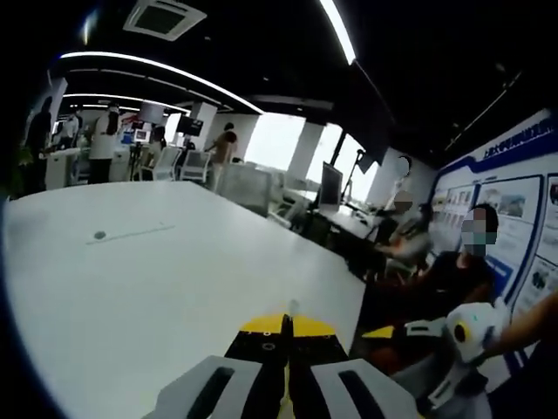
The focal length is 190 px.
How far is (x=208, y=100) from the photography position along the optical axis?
449.8cm

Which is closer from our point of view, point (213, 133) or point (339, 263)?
point (339, 263)

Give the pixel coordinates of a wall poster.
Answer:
[522, 227]

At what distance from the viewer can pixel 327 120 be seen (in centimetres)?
422.1

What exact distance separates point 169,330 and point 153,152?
9.000ft

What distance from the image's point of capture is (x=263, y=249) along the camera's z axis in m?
0.567

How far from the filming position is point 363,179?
4104 millimetres

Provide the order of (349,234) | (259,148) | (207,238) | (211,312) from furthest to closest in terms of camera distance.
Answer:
(259,148) > (349,234) > (207,238) > (211,312)

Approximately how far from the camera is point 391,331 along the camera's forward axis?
0.201 meters

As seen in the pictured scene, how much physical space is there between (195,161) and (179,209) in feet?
8.638

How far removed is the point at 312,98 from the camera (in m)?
3.314

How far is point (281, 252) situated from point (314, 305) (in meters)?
0.236

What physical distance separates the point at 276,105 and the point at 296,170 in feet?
6.437

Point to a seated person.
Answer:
(449, 280)

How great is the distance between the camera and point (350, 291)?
1.612 feet

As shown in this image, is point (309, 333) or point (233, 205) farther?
point (233, 205)

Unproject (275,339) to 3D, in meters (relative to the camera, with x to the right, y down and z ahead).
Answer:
(-0.006, 0.053, 0.077)

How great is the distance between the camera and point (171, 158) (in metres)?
2.208

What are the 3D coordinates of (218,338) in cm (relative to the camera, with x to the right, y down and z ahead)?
(-10.7, 16.9, 23.2)
